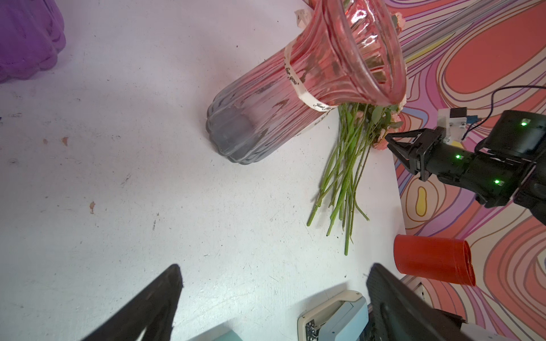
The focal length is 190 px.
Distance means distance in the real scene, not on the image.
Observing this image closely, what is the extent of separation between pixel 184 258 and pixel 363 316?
0.322m

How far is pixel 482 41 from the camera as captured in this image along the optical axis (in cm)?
57.1

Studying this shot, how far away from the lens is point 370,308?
0.424 m

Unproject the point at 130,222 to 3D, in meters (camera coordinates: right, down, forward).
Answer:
(-0.152, 0.054, 0.200)

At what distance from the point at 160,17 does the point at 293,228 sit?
35.4 cm

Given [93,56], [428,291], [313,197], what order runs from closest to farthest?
[93,56]
[313,197]
[428,291]

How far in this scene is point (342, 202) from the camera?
17.02 inches

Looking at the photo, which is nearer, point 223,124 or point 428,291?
point 223,124

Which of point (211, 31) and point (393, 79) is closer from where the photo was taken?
point (393, 79)

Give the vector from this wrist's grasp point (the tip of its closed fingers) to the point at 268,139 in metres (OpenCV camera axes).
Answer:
(-0.006, -0.080, 0.119)

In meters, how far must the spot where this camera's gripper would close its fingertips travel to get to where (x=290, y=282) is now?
0.256

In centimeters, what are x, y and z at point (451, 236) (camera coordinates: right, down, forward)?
(55.0, 20.3, 59.4)

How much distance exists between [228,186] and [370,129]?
46.4 cm

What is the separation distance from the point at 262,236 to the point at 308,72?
0.756 feet

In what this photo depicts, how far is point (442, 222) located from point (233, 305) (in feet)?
2.279

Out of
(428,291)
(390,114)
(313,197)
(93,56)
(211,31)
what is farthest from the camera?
(428,291)

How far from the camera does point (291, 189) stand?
35.1cm

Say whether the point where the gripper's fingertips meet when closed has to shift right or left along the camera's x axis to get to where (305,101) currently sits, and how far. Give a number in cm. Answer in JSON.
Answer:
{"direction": "right", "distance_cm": 2.7}

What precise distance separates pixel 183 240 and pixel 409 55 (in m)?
0.913

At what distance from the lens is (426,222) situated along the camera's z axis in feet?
2.119

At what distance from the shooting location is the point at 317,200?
379 millimetres

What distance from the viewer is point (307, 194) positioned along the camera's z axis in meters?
0.376

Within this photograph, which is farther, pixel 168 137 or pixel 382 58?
pixel 168 137

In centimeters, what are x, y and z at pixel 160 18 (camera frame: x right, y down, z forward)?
(-15.4, -18.7, 25.6)

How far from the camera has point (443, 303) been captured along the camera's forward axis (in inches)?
23.70

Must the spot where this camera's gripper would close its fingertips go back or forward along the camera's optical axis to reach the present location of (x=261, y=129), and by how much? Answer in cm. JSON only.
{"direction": "forward", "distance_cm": 10.8}

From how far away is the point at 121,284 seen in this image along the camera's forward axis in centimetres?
18.8
